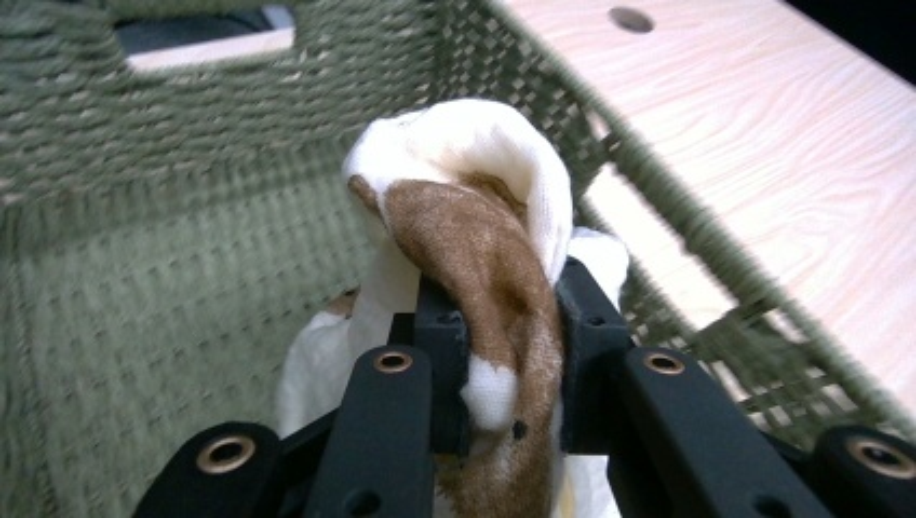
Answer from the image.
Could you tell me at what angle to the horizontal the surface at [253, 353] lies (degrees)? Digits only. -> 0
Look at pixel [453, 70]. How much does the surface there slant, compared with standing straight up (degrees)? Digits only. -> 3
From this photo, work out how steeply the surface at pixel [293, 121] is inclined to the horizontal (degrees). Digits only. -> 88
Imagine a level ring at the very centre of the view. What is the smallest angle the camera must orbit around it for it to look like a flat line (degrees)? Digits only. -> 55
